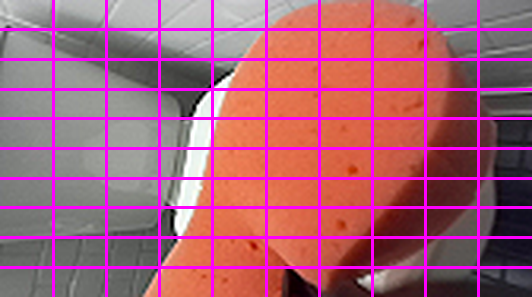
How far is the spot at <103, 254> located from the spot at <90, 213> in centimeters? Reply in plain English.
Straight line: 24.0 cm.
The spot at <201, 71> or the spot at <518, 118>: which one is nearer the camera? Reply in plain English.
The spot at <518, 118>, I think.
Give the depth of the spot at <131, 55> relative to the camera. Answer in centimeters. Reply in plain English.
It's 68.6 cm away.
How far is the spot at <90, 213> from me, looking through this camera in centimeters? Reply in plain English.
56.1 cm from the camera.
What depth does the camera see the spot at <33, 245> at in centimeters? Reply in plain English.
The spot at <33, 245> sits about 65.0 cm away.
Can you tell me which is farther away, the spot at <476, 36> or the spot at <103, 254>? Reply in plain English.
The spot at <103, 254> is farther.
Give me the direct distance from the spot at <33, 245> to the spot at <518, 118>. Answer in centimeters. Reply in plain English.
Best guess: 107.5 cm.
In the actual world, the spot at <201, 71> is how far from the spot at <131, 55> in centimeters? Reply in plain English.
Approximately 17.4 cm.
